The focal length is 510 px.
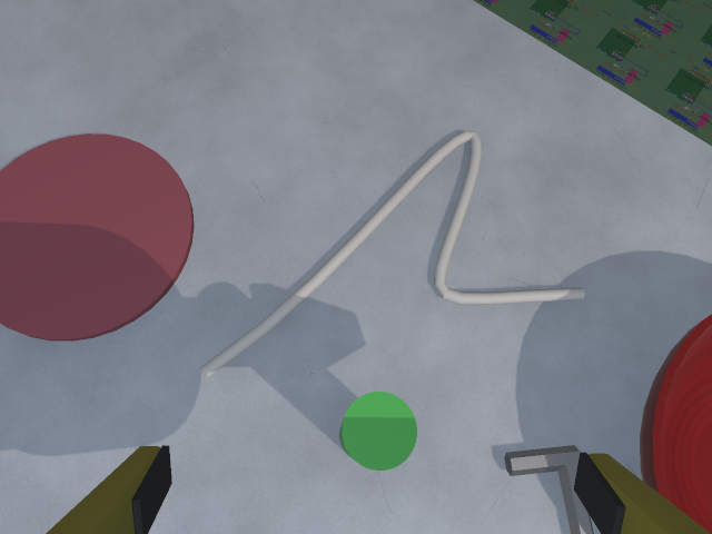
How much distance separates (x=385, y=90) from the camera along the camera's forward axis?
0.273m

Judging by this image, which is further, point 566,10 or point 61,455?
point 566,10

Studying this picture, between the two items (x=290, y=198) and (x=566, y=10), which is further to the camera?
(x=566, y=10)

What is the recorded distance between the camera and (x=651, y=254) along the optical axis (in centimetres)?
24.8

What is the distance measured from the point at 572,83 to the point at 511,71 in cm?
3.4

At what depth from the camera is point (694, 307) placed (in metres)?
0.240

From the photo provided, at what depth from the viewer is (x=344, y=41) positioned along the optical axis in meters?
0.283

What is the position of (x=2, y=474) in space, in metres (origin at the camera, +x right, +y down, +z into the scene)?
(-0.141, 0.083, 0.206)

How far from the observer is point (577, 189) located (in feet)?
0.848

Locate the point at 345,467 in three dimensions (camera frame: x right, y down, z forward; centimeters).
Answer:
(-0.4, 8.3, 21.2)

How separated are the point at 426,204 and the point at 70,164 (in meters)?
0.173

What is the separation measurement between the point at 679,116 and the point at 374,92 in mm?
1452

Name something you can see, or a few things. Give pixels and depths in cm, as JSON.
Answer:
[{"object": "cylinder", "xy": [378, 431], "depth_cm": 13.8}, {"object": "coaster", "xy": [89, 236], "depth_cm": 23.6}]

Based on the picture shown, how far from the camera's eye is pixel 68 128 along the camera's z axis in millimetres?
258

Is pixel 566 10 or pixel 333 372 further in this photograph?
pixel 566 10

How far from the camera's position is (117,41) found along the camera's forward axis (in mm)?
277

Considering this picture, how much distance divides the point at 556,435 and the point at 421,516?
6.7 centimetres

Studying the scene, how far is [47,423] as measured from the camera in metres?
0.213
